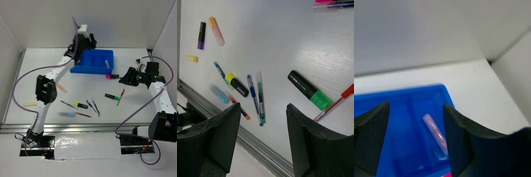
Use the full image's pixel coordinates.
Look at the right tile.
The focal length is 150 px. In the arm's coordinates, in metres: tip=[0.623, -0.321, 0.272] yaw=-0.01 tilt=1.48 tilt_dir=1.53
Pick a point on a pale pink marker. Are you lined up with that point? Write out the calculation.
Pale pink marker: at (434, 131)
Where the gripper would land if it went straight down: (386, 150)
Offset right in the picture ≈ 0.116 m
Offset up in the picture ≈ 0.053 m
Picture right, in the arm's axes = (cos(yaw), sin(yaw)) = (cos(-0.01), sin(-0.01)) = (1.000, -0.010)
Picture up, in the arm's axes = (-sin(yaw), cos(yaw)) = (0.010, 1.000)
Move = offset right · picture right + offset up · picture up = 0.116 · (1.000, -0.010) + 0.053 · (0.010, 1.000) = (0.117, 0.052) m
Goal = tip + move = (0.623, -0.321) + (0.117, 0.052) = (0.740, -0.269) m
Distance to move = √(0.117² + 0.052²) = 0.128 m
Lined up (within 0.02 m)? 0.128 ≥ 0.02, so no
